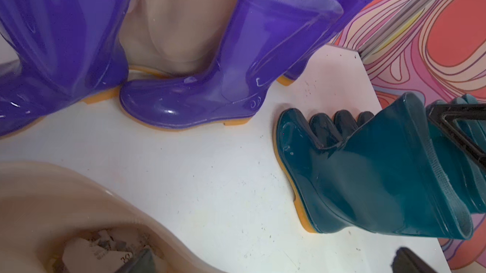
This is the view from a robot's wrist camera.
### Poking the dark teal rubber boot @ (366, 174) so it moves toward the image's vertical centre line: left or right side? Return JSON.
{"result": "right"}

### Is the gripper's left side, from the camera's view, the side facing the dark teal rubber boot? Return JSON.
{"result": "no"}

